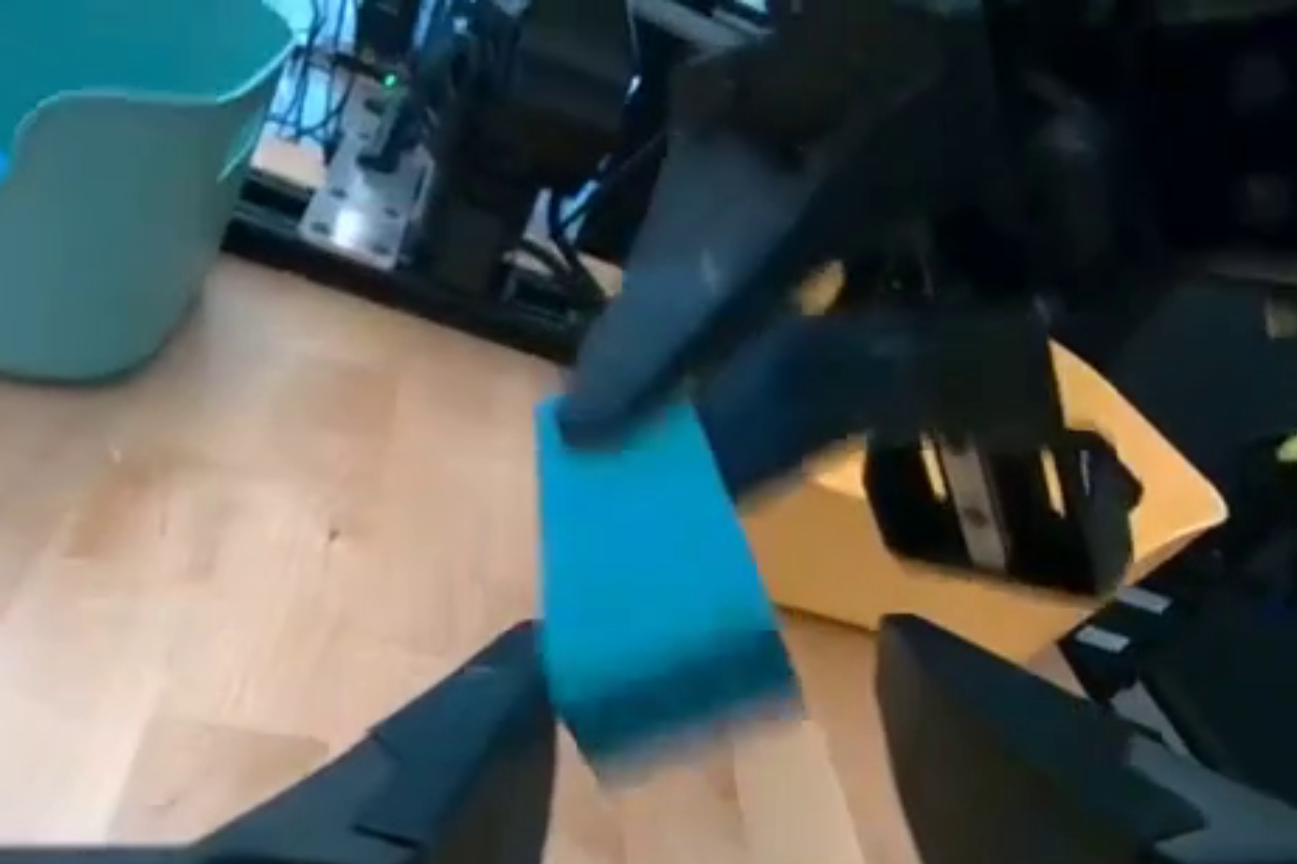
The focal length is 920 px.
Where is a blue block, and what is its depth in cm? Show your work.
Pixel: (662, 648)
Opposite edges: (543, 600), (742, 530)
Span in the image = √((742 - 543)² + (600 - 530)²) = 211 px
Real span ≈ 2.3 cm
Distance = focal length · real span / span in the image = 920 · 2.3 / 211 = 10.0 cm
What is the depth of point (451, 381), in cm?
44.5
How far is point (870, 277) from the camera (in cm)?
15.6
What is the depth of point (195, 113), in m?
0.294
